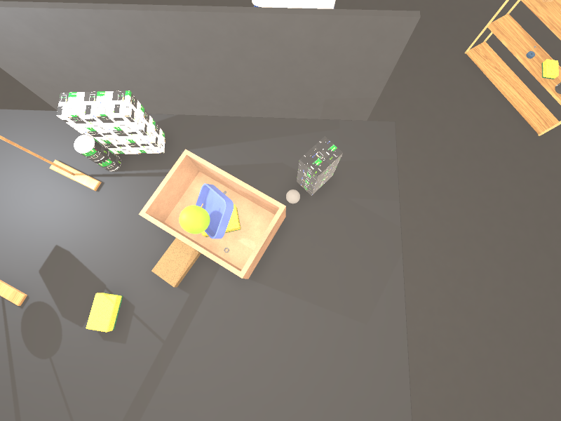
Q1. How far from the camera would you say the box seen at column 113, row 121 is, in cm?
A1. 69.8

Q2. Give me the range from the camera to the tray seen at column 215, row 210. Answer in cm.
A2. 73.5

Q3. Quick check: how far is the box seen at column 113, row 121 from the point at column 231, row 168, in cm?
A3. 31.7

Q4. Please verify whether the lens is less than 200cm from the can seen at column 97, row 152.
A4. Yes

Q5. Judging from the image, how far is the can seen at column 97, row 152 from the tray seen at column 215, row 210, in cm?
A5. 35.2

